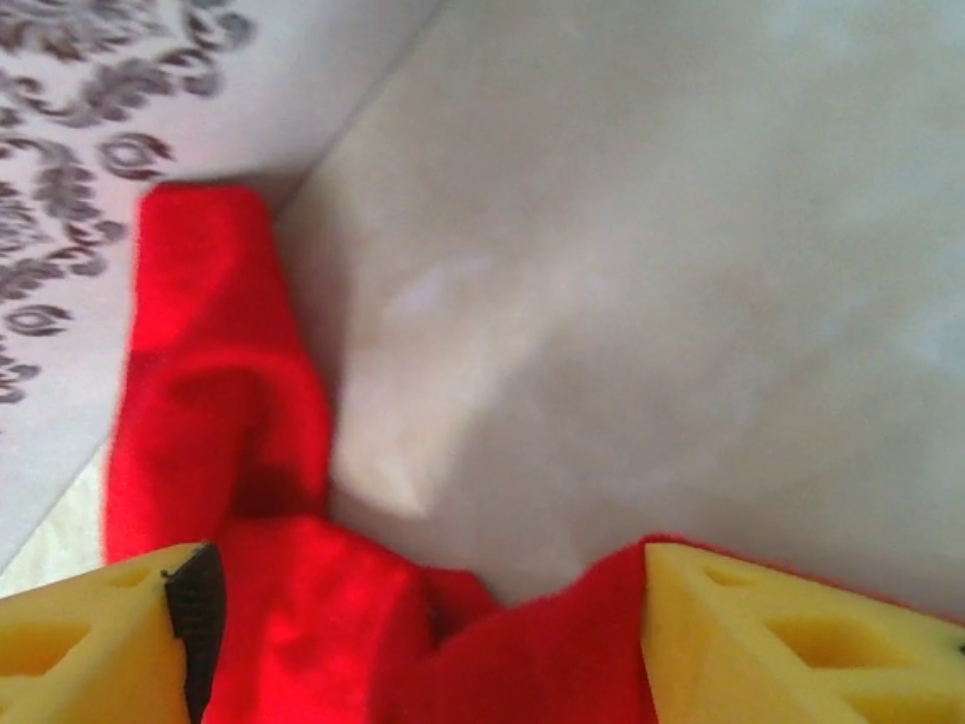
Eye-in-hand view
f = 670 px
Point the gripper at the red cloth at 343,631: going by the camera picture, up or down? down
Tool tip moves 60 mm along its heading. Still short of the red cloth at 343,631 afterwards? no
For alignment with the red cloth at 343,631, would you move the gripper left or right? left
